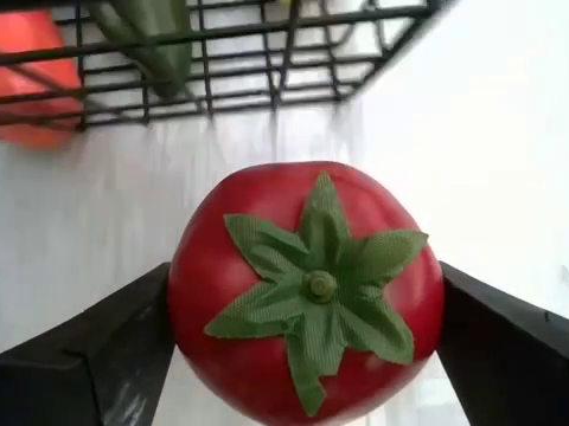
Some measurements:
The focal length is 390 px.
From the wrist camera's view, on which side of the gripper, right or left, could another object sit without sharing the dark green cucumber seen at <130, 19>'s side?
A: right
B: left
A
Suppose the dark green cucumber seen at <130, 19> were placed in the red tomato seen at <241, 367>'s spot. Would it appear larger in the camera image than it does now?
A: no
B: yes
B
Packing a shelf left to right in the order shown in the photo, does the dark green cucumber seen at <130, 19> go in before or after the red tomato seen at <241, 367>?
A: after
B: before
B
